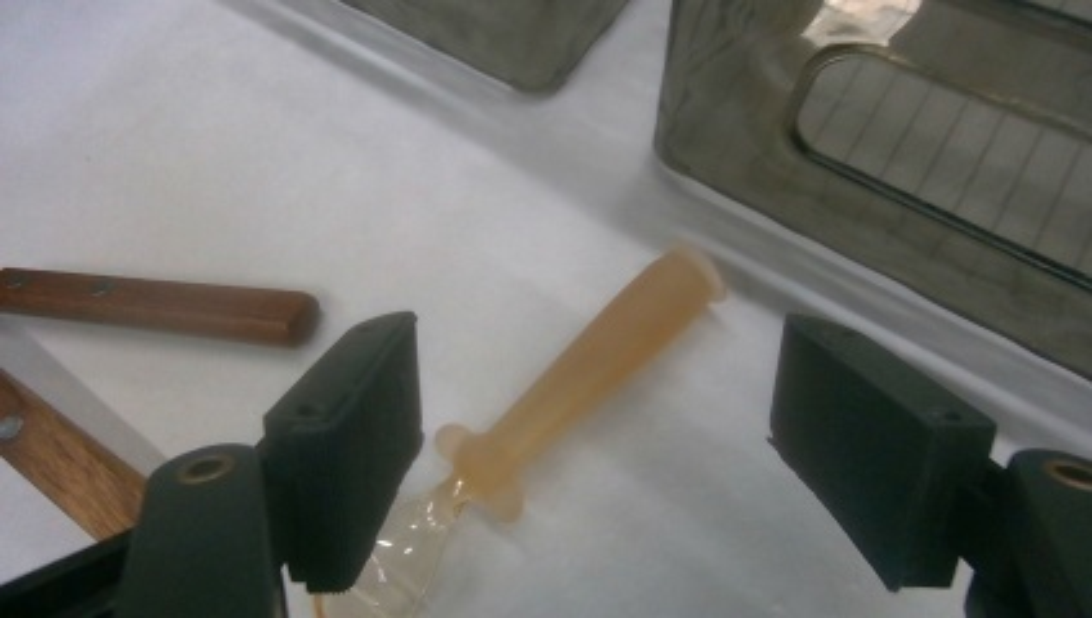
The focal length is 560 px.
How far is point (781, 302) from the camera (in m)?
0.150
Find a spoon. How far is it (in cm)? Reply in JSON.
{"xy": [676, 287], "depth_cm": 14.8}
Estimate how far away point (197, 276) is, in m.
0.170
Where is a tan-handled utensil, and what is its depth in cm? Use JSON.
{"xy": [243, 315], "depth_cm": 15.0}
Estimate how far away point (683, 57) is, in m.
0.126
